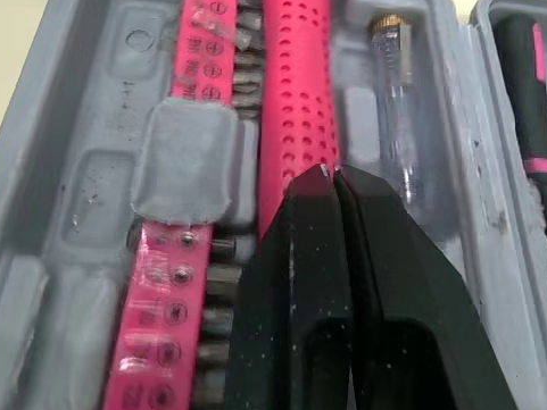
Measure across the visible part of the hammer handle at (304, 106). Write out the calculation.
Physical size ≈ 2.1 cm
Edge pixels: (261, 105), (335, 107)
Size in the image = √((335 - 261)² + (107 - 105)²) = 74 px
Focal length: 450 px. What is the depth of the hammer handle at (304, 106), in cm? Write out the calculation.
Distance from the camera = focal length · physical size / size in the image = 450 · 2.1 / 74 = 12.8 cm
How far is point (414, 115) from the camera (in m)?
0.131
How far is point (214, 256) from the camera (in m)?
0.101
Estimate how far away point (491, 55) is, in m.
0.139
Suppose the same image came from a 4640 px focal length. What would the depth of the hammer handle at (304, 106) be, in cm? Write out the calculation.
Distance from the camera = focal length · physical size / size in the image = 4640 · 2.1 / 74 = 131.7 cm
